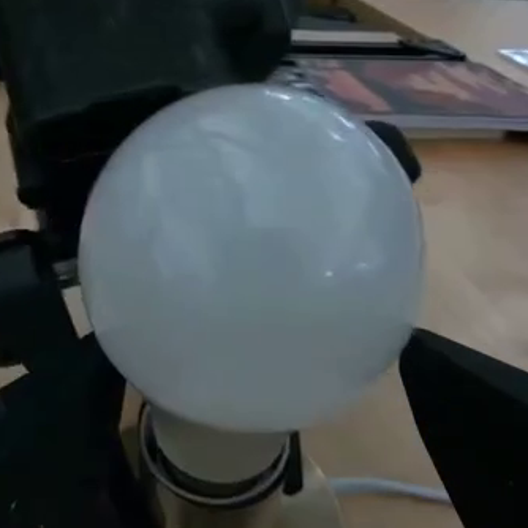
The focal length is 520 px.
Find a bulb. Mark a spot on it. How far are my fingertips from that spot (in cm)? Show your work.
Where the fingertips would meet: pixel (262, 343), depth ≈ 10.9 cm
Bulb: pixel (250, 228), depth ≈ 7.3 cm
Forward = object depth - fingertip depth = 7.3 - 10.9 = -3.6 cm
Right of the fingertips ≈ -0.5 cm
Down from the fingertips ≈ -2.2 cm
Distance = sqrt(forward^2 + right^2 + down^2) = sqrt((-3.6)^2 + (-0.5)^2 + (-2.2)^2) = 4.2 cm
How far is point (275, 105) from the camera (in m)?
0.080
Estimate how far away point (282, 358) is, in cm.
7.7
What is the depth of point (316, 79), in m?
0.488
